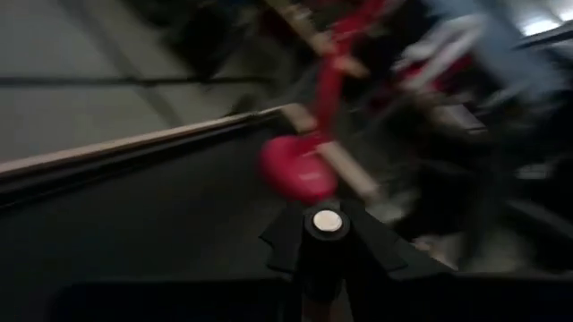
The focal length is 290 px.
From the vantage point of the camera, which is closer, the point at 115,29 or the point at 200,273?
the point at 200,273

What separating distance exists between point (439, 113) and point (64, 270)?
2.566 metres

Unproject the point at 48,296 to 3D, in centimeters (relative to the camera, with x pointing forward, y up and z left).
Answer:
(21.3, -9.9, 17.8)

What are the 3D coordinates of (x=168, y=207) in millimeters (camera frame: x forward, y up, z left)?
(330, -50, 137)

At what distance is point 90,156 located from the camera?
0.965 ft

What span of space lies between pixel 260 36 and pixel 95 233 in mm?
3430

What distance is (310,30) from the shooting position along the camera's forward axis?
2432mm

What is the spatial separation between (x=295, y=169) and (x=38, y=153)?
1.182 meters

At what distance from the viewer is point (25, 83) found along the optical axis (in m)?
1.310

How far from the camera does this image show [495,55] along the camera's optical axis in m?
3.454

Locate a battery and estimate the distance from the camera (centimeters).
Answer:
(327,220), 8.4 centimeters

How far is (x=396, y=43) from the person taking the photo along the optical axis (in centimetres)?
338.3

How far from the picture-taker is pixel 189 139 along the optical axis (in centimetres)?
41.1

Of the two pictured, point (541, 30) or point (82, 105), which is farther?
point (541, 30)

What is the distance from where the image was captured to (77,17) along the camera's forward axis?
187.5cm

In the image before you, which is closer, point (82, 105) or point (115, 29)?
point (82, 105)

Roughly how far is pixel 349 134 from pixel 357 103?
0.562m

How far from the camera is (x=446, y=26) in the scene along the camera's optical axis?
215.8cm
